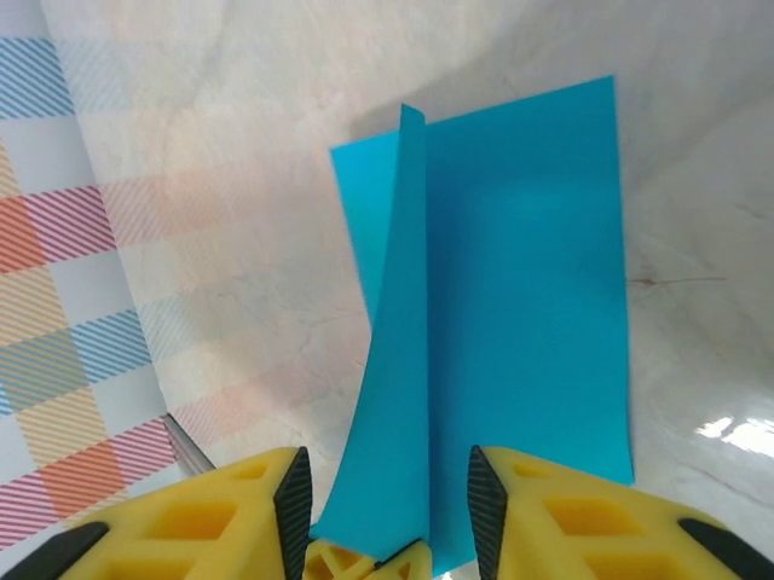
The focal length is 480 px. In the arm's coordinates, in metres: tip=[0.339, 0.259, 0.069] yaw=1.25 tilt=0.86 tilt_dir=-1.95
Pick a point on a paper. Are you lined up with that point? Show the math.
Paper: at (521, 302)
Going straight down, the gripper lands at: (554, 361)
Offset right in the picture ≈ -0.012 m
Offset up in the picture ≈ 0.013 m
Picture right, in the arm's axes = (cos(yaw), sin(yaw)) = (cos(1.25), sin(1.25)) = (0.315, 0.949)
Picture up, in the arm's axes = (-sin(yaw), cos(yaw)) = (-0.949, 0.315)
Move = offset right · picture right + offset up · picture up = -0.012 · (0.315, 0.949) + 0.013 · (-0.949, 0.315) = (-0.016, -0.007) m
Target = tip + move = (0.339, 0.259) + (-0.016, -0.007) = (0.323, 0.252) m
Length of the move = √((-0.016)² + (-0.007)²) = 0.017 m
Lined up (within 0.02 m)? 0.017 < 0.02, so yes
